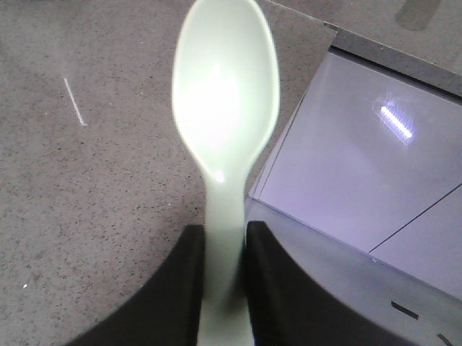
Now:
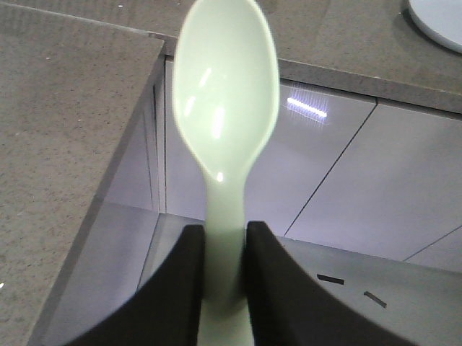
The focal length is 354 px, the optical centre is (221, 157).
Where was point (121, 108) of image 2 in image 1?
[299, 79]
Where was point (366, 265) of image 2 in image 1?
[445, 308]
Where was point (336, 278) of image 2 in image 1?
[411, 311]
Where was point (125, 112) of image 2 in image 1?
[302, 83]
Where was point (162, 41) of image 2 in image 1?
[335, 32]
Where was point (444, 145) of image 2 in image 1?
out of view
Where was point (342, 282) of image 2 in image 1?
[416, 317]
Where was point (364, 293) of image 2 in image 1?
[438, 335]
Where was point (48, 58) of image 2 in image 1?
hidden
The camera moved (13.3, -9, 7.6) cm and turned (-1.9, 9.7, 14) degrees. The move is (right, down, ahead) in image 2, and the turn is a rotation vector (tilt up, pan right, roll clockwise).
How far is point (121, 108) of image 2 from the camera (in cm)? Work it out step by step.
Match in image 1: (299, 79)
Lens distortion: small
With the camera's turn undone = (299, 79) rotated by (1.9, -9.7, -14) degrees = (217, 59)
Disparity in x = 217 - 121 = 96 px
Pixels from centre = 217 - 221 = -4 px
Depth = (focal length * move right - pixels from centre * move ahead) / disparity = (354 * 13.3 - (-4) * 7.6) / 96 = (4708.2 - (-30.4)) / 96 = 4738.6 / 96 = 49.4 cm
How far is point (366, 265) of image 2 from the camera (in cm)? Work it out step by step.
Match in image 1: (445, 308)
Lens distortion: small
With the camera's turn undone = (445, 308) rotated by (1.9, -9.7, -14) degrees = (392, 236)
Disparity in y = 236 - 265 = -29 px
Pixels from centre = 236 - 157 = 79 px
Depth = (focal length * move down - pixels from centre * move ahead) / disparity = (354 * (-9) - 79 * 7.6) / (-29) = (-3186 - 600.4) / (-29) = -3786.4 / (-29) = 130.6 cm
